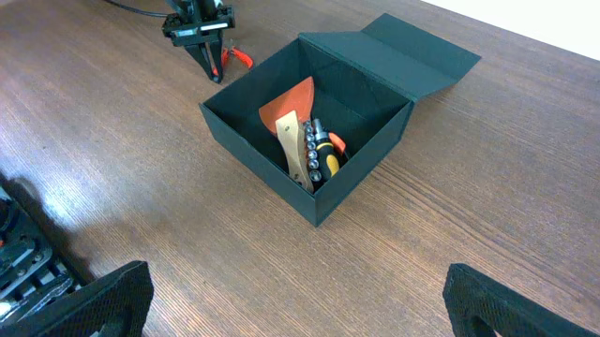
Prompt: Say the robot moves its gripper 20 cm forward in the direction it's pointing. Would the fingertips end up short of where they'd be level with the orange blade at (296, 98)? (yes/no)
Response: Yes

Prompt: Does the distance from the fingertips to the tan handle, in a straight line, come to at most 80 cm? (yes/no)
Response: Yes

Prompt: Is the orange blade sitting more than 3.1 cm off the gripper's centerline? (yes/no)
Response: No

